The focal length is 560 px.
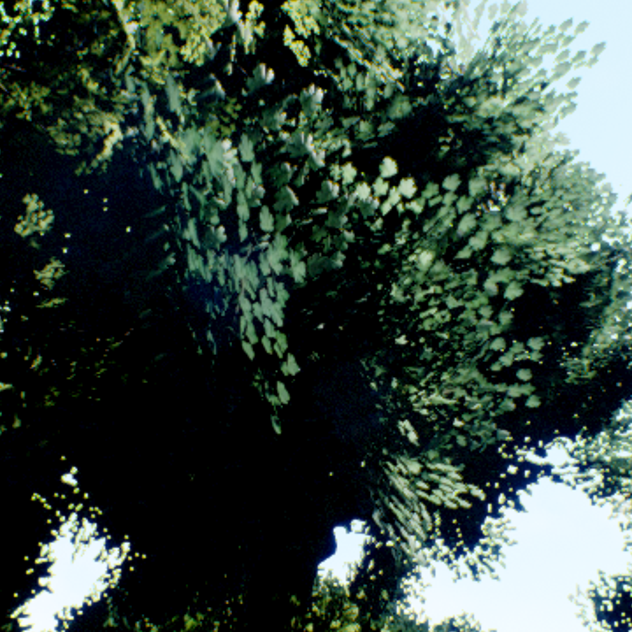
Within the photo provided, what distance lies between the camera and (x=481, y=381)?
15873mm

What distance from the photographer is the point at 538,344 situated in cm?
1509

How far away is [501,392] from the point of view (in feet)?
48.9

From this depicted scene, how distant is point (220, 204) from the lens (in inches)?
459

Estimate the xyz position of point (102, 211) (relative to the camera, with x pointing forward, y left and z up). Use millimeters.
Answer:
(13133, 4962, 2411)

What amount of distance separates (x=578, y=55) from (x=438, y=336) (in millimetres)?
15512

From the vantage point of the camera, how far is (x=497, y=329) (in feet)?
51.7

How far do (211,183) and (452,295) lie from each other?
7171 millimetres

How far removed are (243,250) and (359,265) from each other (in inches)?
171

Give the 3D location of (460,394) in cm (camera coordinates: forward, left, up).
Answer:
(1618, -417, -227)

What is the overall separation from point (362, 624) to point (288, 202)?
49.0m

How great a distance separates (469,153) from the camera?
21.3m

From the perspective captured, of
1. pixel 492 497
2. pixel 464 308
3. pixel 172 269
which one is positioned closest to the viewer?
pixel 172 269

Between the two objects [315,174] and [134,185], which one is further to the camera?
[315,174]

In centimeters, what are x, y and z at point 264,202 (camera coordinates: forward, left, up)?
(1465, 134, 290)

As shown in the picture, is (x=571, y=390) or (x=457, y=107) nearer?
(x=457, y=107)

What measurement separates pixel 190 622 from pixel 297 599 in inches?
1267

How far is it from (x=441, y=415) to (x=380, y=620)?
44.1m

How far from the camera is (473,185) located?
1575 cm

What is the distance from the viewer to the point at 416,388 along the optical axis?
1658cm

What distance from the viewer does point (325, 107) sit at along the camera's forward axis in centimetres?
2129

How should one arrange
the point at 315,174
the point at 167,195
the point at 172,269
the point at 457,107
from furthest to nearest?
the point at 457,107, the point at 315,174, the point at 172,269, the point at 167,195
